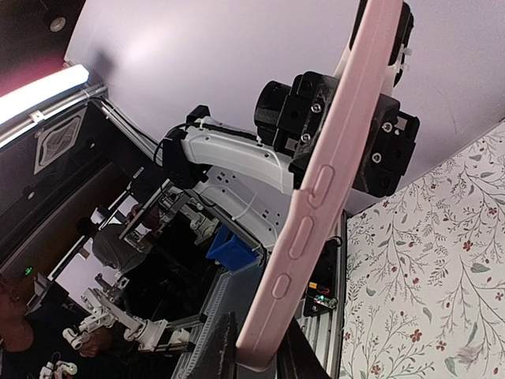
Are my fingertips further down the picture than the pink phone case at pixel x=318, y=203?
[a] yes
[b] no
[a] yes
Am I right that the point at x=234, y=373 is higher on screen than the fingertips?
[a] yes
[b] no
[b] no
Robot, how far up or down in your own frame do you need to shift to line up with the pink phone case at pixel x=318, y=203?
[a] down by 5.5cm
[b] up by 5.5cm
[b] up by 5.5cm
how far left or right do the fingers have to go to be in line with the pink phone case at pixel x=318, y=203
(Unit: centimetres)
right by 1.5cm
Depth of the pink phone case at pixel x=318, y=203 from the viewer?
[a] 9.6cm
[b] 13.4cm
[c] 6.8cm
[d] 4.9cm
[c] 6.8cm
